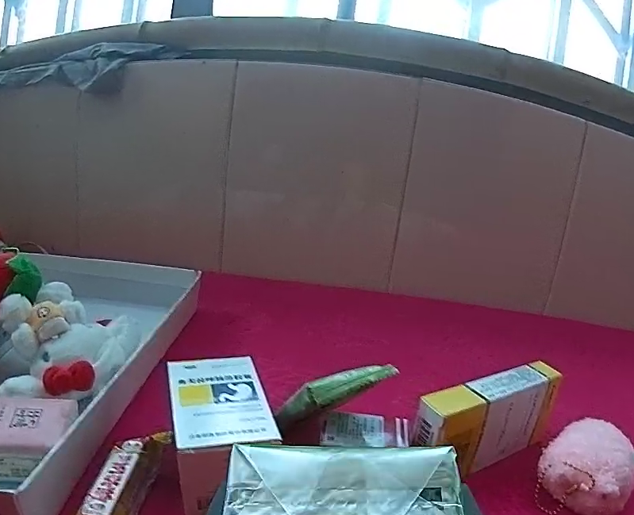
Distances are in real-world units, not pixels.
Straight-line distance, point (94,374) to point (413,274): 37.2 cm.
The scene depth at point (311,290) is 54.4 cm.
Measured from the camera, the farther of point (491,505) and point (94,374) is point (94,374).
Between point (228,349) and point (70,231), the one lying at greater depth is point (70,231).
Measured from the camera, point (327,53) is 52.6 cm away.
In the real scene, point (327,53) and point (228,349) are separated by 34.8 cm, point to point.
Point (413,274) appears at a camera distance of 55.2 cm.
